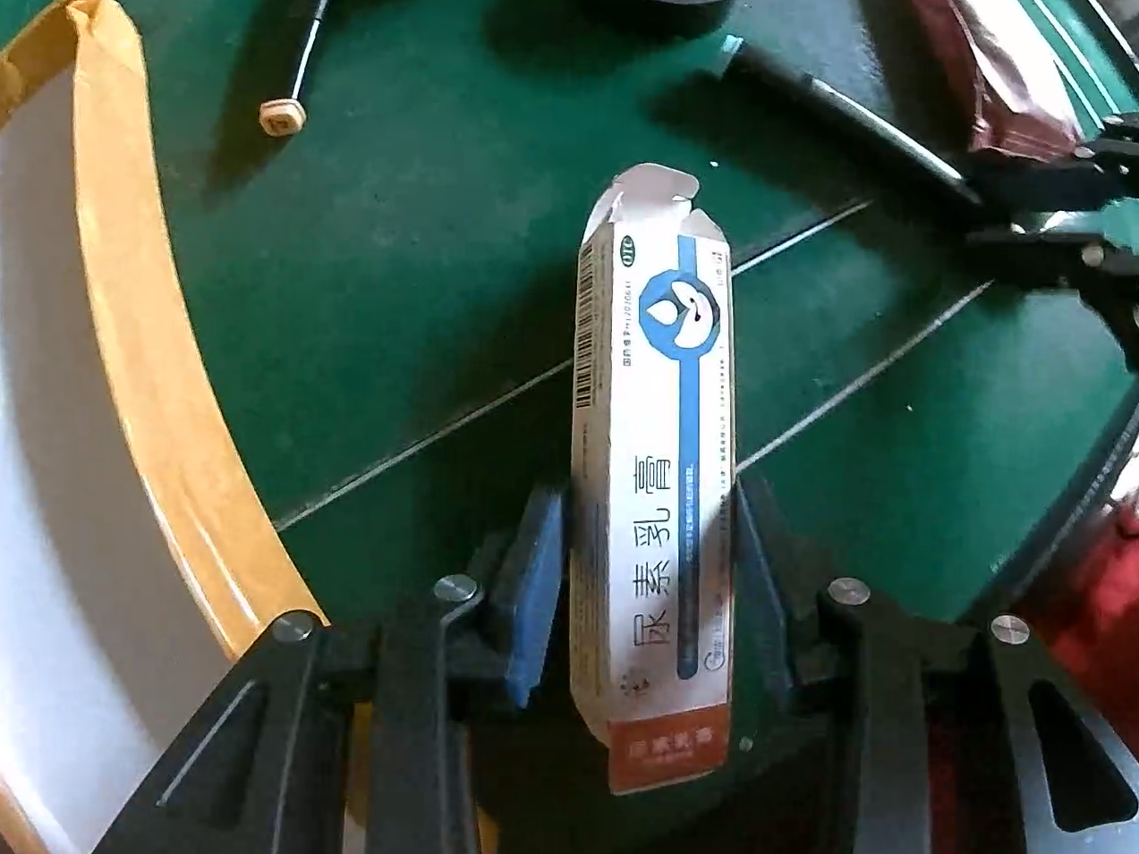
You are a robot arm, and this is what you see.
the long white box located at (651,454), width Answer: 0.034 meters
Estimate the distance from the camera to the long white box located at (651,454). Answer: 0.106 meters
